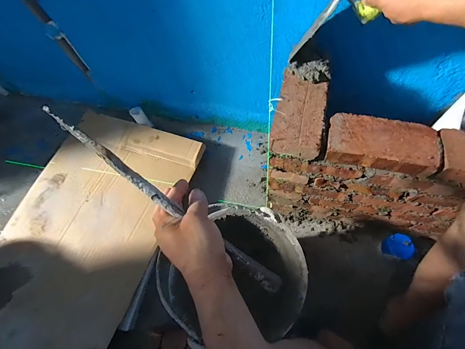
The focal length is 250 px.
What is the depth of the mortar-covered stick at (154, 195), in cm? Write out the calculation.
Edges: (46, 106), (279, 289)
Real span ≈ 34.2 cm
Span in the image = √((279 − 46)² + (289 − 106)²) = 296 px
Distance from the camera = focal length × real span ÷ span in the image = 250 × 34.2 ÷ 296 = 28.9 cm
